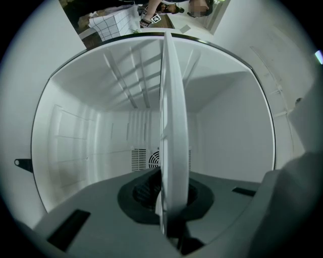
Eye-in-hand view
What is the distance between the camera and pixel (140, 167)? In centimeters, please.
It's about 21.8 cm away.

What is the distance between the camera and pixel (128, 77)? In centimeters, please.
It's about 11.4 cm away.

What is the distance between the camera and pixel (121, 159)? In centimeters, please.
It's about 22.0 cm away.

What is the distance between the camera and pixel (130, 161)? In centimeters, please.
It's about 22.0 cm away.

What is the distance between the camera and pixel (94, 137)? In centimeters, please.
It's about 21.8 cm away.

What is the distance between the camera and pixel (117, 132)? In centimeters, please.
It's about 23.4 cm away.

